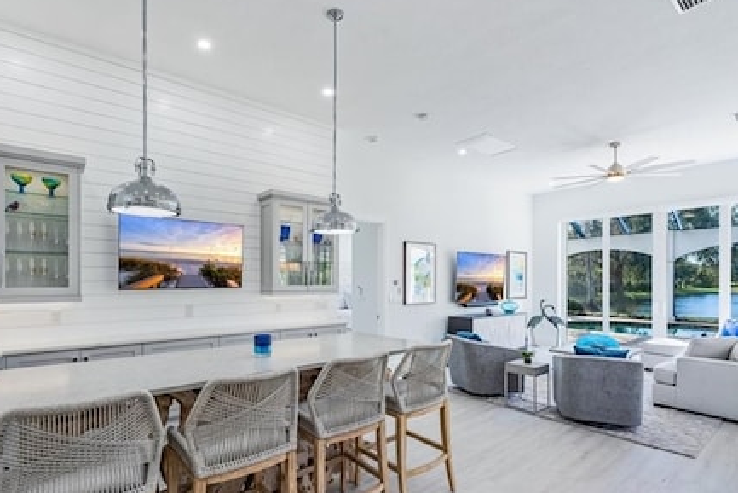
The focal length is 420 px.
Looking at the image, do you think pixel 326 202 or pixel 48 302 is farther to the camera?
pixel 326 202

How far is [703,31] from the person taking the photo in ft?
11.7

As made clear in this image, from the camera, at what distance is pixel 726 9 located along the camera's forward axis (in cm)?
329

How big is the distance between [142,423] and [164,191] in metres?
1.33

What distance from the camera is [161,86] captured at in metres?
3.92

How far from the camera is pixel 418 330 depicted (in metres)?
6.61

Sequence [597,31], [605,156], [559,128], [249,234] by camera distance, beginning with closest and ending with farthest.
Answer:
[597,31] < [249,234] < [559,128] < [605,156]

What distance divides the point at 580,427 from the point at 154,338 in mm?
3988

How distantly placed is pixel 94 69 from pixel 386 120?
3.03m

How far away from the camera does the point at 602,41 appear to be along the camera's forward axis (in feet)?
12.1

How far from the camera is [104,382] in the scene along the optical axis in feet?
5.78

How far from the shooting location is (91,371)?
197 cm

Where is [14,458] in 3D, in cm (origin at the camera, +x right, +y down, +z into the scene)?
(-115, 68, 119)

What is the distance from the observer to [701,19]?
3.41 m

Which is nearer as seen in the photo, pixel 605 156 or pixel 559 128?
pixel 559 128

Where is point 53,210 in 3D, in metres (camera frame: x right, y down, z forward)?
(-2.44, -0.27, 3.05)

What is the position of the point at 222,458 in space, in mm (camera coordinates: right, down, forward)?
(-644, 925, 1696)

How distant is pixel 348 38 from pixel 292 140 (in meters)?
1.70

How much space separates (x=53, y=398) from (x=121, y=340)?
5.51ft

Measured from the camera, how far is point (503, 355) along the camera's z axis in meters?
4.96

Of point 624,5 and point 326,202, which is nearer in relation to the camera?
point 624,5

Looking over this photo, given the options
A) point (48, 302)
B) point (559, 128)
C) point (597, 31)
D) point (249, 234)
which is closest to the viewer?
point (48, 302)

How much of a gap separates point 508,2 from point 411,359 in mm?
2515
